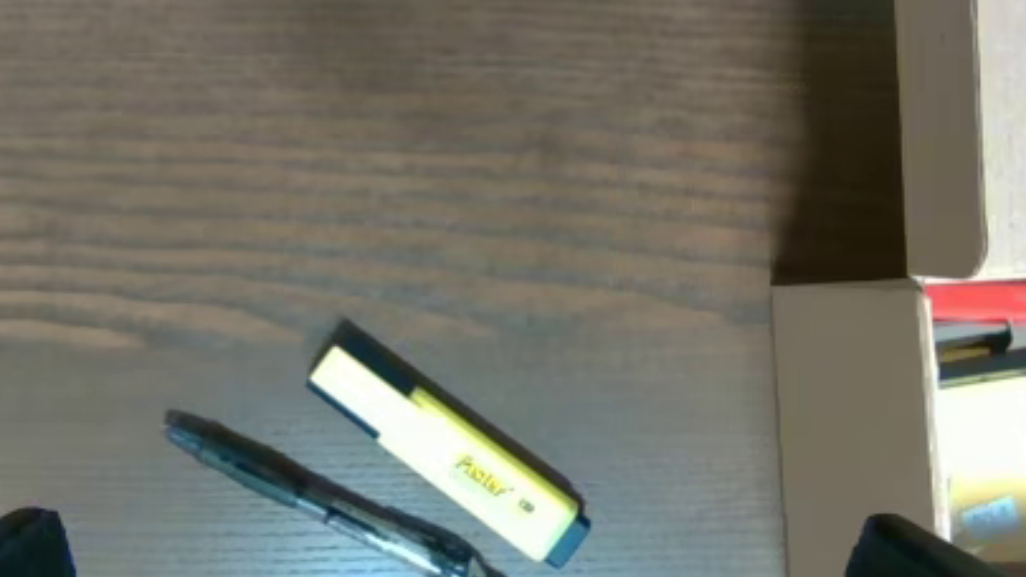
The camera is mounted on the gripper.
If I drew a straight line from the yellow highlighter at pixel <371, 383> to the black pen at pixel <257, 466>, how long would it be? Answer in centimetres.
5.3 cm
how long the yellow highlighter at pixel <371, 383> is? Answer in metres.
0.116 m
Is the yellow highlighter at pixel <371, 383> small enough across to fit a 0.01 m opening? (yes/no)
no
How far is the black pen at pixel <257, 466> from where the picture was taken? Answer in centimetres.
30.2 cm
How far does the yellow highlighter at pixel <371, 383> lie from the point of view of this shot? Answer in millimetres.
297 mm
